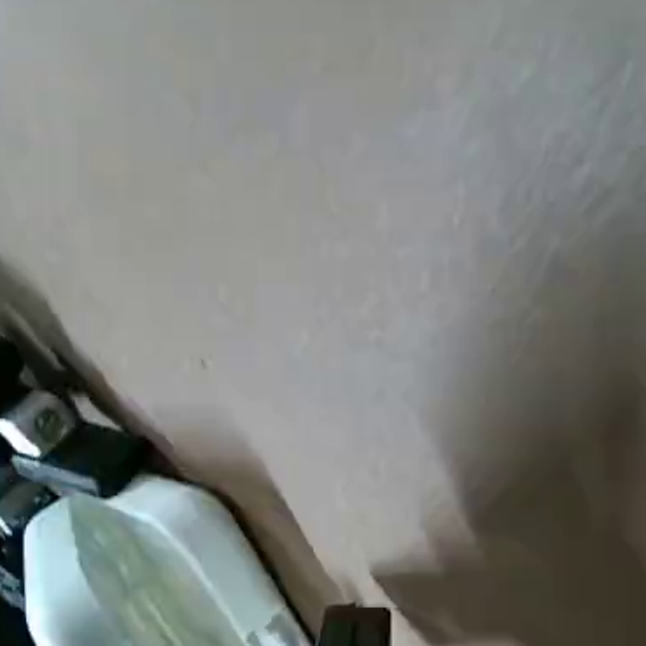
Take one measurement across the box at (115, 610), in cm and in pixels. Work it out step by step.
True size ≈ 6.7 cm
Edge pixels: (28, 626), (273, 582)
Size in the image = sqrt((273 - 28)^2 + (626 - 582)^2) = 249 px
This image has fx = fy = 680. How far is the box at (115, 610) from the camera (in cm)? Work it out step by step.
Depth = focal length * true size / size in the image = 680 * 6.7 / 249 = 18.3 cm
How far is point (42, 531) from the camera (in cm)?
19.6
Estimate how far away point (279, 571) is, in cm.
19.3
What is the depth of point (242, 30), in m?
0.084
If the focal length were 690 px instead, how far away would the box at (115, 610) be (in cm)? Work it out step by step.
Depth = focal length * true size / size in the image = 690 * 6.7 / 249 = 18.6 cm
